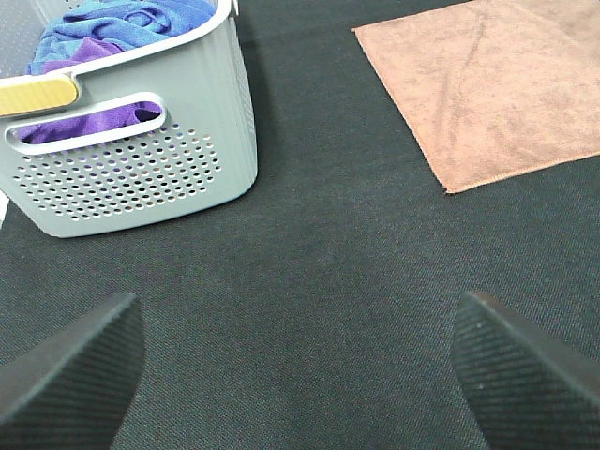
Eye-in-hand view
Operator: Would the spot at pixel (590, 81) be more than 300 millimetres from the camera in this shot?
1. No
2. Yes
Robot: 2. Yes
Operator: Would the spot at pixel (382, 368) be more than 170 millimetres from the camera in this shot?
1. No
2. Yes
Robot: 2. Yes
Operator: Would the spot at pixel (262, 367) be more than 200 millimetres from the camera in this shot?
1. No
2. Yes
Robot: 2. Yes
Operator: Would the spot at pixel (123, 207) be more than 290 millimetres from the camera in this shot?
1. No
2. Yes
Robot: 2. Yes
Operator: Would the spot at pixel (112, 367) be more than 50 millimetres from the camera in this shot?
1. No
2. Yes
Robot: 2. Yes
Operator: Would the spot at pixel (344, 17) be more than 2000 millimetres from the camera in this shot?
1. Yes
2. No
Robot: 2. No
